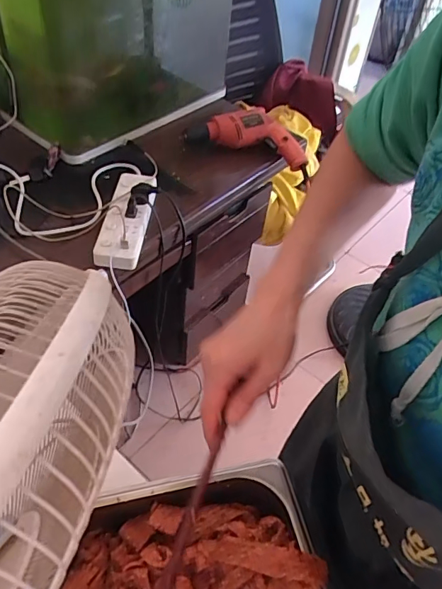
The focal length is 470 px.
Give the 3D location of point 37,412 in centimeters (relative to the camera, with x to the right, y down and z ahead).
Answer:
(-6.1, 3.9, 15.7)

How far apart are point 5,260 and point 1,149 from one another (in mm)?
404

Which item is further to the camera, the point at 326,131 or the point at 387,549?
the point at 326,131

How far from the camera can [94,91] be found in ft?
2.942

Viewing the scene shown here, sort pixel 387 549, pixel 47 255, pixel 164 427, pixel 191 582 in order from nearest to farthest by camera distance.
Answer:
pixel 387 549, pixel 191 582, pixel 47 255, pixel 164 427

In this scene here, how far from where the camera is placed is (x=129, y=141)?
3.257 ft

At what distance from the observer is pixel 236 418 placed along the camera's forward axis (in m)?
0.374

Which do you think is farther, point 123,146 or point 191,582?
point 123,146

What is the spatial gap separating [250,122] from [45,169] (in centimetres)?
41.7

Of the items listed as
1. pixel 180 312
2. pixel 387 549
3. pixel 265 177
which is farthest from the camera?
pixel 180 312

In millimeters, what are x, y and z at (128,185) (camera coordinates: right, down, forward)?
(-170, -201, 867)

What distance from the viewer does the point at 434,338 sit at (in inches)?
9.75

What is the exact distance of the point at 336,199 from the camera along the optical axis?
426 millimetres

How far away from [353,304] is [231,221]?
722 millimetres

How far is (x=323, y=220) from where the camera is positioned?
420 millimetres

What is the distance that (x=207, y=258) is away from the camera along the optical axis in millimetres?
1114

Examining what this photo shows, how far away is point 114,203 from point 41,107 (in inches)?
14.92

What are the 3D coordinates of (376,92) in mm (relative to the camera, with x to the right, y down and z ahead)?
(122, -158, 370)

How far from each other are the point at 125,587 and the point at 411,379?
1.123 feet

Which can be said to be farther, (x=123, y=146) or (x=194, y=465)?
(x=194, y=465)

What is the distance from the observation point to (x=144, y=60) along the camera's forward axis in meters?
0.974

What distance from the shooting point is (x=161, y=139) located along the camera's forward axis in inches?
41.10

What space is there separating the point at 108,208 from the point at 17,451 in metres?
0.709
